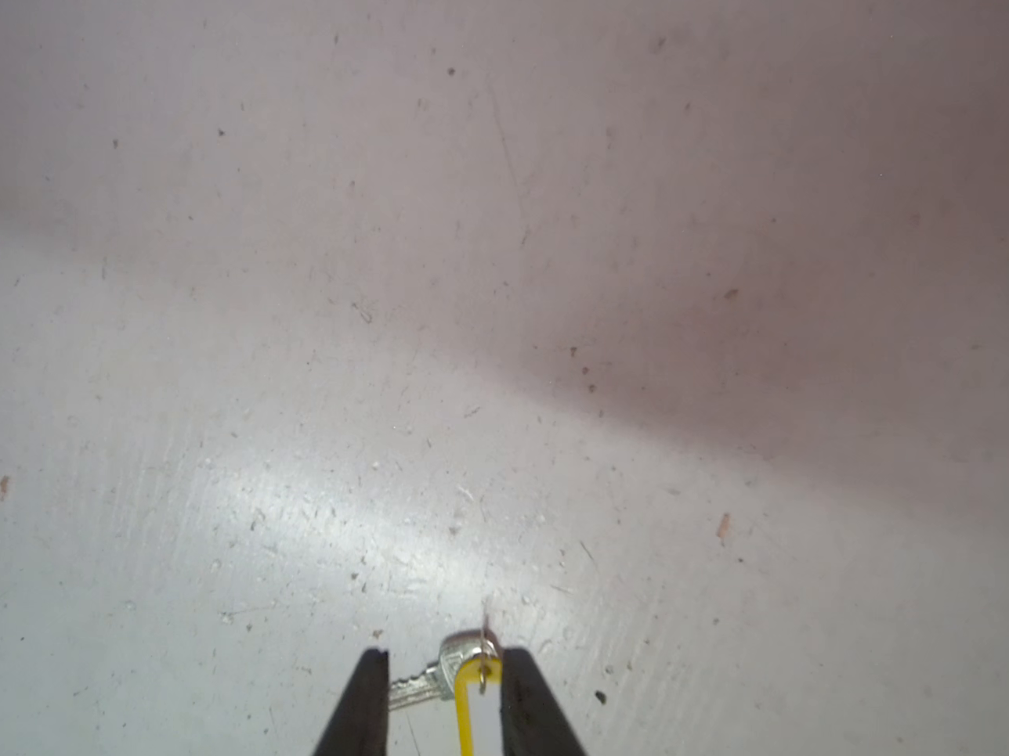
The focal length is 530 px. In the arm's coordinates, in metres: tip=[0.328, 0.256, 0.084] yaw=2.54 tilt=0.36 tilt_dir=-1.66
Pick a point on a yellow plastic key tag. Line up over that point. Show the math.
Yellow plastic key tag: at (475, 688)
Going straight down, the gripper lands at: (474, 514)
Offset right in the picture ≈ 0.000 m
Offset up in the picture ≈ -0.057 m
Picture right, in the arm's axes = (cos(yaw), sin(yaw)) = (cos(2.54), sin(2.54)) = (-0.824, 0.566)
Picture up, in the arm's axes = (-sin(yaw), cos(yaw)) = (-0.566, -0.824)
Move = offset right × picture right + offset up × picture up = 0.000 × (-0.824, 0.566) + (-0.057) × (-0.566, -0.824) = (0.032, 0.047) m
New position = tip + move = (0.328, 0.256) + (0.032, 0.047) = (0.360, 0.303) m
Length of the move = √(0.032² + 0.047²) = 0.057 m
Lined up to begin with (within 0.02 m)? 0.057 ≥ 0.02, so no
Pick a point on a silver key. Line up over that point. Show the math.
Silver key: at (423, 688)
Going straight down, the gripper lands at: (474, 514)
Offset right in the picture ≈ -0.018 m
Offset up in the picture ≈ -0.059 m
Picture right, in the arm's axes = (cos(yaw), sin(yaw)) = (cos(2.54), sin(2.54)) = (-0.824, 0.566)
Picture up, in the arm's axes = (-sin(yaw), cos(yaw)) = (-0.566, -0.824)
Move = offset right × picture right + offset up × picture up = -0.018 × (-0.824, 0.566) + (-0.059) × (-0.566, -0.824) = (0.048, 0.038) m
New position = tip + move = (0.328, 0.256) + (0.048, 0.038) = (0.376, 0.294) m
Length of the move = √(0.048² + 0.038²) = 0.061 m
Lined up to begin with (within 0.02 m)? 0.061 ≥ 0.02, so no
